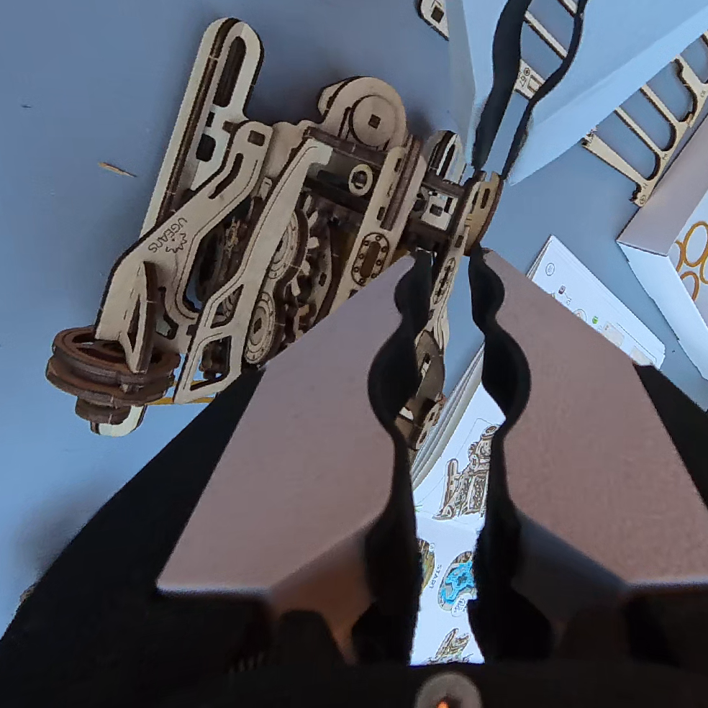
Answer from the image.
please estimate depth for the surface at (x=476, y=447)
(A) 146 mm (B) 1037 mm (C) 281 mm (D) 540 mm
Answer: (C) 281 mm
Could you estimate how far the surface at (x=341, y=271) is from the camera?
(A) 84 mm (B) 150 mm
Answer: (B) 150 mm
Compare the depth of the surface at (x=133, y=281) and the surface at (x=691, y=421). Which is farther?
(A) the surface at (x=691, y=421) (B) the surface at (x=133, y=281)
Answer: (B) the surface at (x=133, y=281)
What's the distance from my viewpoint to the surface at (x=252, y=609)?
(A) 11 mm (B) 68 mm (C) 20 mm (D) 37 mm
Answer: (B) 68 mm
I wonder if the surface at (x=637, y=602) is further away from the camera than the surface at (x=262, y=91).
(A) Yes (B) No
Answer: (B) No
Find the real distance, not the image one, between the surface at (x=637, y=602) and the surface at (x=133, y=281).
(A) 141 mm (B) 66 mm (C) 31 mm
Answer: (A) 141 mm
